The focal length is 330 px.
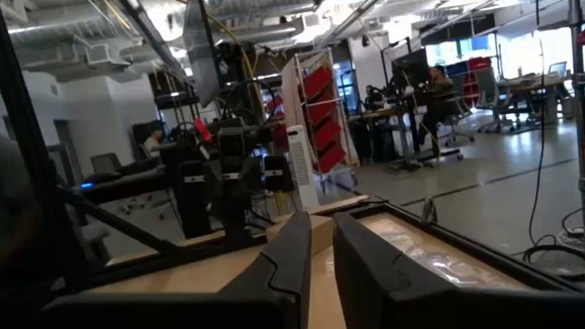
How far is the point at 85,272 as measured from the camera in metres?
0.699

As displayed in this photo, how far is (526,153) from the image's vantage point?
405.4 centimetres

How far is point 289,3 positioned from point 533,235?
376.2 cm

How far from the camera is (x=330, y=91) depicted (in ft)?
14.648

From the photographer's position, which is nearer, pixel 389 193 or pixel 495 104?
pixel 389 193

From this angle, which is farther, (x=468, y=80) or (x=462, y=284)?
(x=468, y=80)

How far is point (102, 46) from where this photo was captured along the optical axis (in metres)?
4.134

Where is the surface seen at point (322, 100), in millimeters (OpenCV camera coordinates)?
(405, -859, 4445)

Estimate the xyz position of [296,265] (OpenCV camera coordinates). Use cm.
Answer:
(0.1, 2.2, 6.9)

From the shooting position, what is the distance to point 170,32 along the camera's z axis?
4.088 metres

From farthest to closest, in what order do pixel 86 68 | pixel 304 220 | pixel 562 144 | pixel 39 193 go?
1. pixel 86 68
2. pixel 562 144
3. pixel 39 193
4. pixel 304 220

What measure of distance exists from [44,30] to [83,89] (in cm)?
138.7

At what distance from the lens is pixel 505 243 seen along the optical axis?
2118mm

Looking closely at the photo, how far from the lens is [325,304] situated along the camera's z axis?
1.497ft

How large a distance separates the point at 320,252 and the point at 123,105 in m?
5.111

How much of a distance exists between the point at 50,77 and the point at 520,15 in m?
7.055

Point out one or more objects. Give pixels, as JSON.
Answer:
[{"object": "person", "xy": [152, 144]}]

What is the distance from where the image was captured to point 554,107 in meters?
4.844
